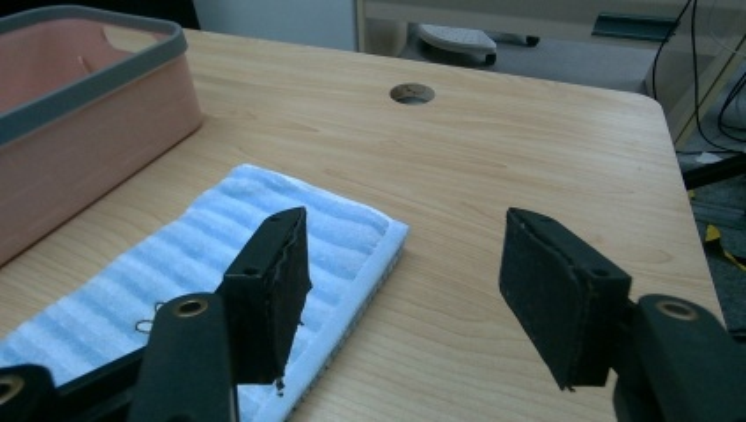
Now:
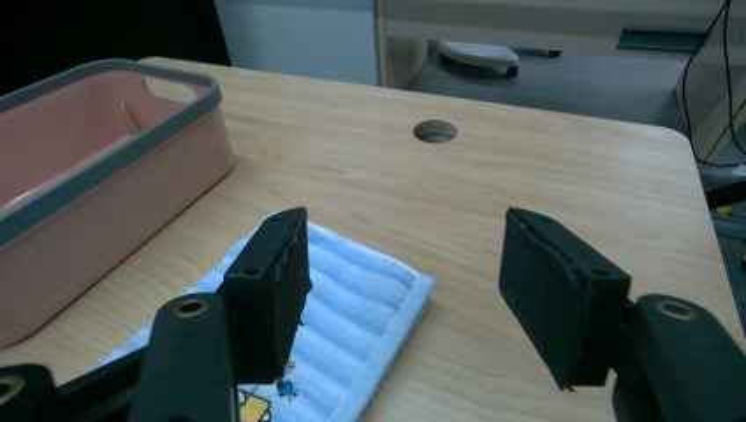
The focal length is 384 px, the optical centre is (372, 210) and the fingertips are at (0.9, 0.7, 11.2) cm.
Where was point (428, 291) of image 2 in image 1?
[402, 237]
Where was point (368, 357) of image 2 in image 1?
[338, 301]
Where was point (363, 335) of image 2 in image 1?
[333, 280]
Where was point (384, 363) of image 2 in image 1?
[355, 306]
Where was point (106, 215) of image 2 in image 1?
[55, 160]
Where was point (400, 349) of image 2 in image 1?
[372, 294]
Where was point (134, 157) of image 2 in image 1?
[88, 98]
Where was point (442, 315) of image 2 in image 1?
[416, 264]
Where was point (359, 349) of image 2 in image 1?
[329, 293]
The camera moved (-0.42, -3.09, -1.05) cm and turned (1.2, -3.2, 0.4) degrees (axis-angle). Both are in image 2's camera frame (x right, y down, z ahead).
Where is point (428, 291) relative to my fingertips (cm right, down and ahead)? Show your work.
In image 1: (402, 237)
Lens distortion: small
Corrected for the turn = (402, 237) rotated by (-1.2, 3.2, -0.4) degrees = (424, 245)
Parallax in y = 245 − 291 = -46 px
Pixels from centre = 245 − 210 = 35 px
Depth = (focal length × move down − pixels from centre × move ahead) / parallax = (384 × (-3.09) − 35 × (-1.05)) / (-46) = (-1186.56 − (-36.75)) / (-46) = -1149.81 / (-46) = 25.0 cm
Right of the camera = (x − centre x) × depth / focal length = (428 − 372) × 25.0 / 384 = 3.6 cm
Down from the camera = (y − centre y) × depth / focal length = (291 − 210) × 25.0 / 384 = 5.3 cm
Offset = (right, down, depth) − fingertips = (3.6, 5.3, 25.0) − (0.9, 0.7, 11.2) = (2.7, 4.6, 13.8) cm
Between the fingers? no
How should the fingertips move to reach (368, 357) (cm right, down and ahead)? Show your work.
In image 1: (338, 301)
Lens distortion: small
Corrected for the turn = (338, 301) rotated by (-1.2, 3.2, -0.4) degrees = (360, 309)
Parallax in y = 309 − 357 = -48 px
Pixels from centre = 309 − 210 = 99 px
Depth = (focal length × move down − pixels from centre × move ahead) / parallax = (384 × (-3.09) − 99 × (-1.05)) / (-48) = (-1186.56 − (-103.95)) / (-48) = -1082.61 / (-48) = 22.6 cm
Right of the camera = (x − centre x) × depth / focal length = (368 − 372) × 22.6 / 384 = -0.2 cm
Down from the camera = (y − centre y) × depth / focal length = (357 − 210) × 22.6 / 384 = 8.7 cm
Offset = (right, down, depth) − fingertips = (-0.2, 8.7, 22.6) − (0.9, 0.7, 11.2) = (-1.1, 8.0, 11.4) cm
Between the fingers? no
